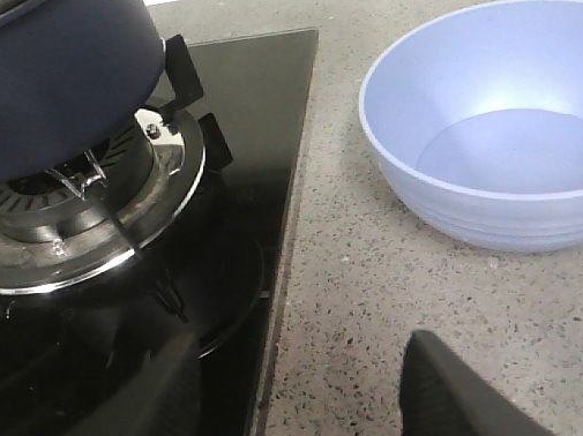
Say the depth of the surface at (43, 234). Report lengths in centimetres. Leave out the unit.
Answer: 34.8
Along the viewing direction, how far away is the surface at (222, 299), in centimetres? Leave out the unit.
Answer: 30.1
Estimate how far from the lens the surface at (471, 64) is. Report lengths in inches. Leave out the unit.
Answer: 12.7
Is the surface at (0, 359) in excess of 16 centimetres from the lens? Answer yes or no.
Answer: yes
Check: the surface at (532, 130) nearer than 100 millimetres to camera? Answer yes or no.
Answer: no
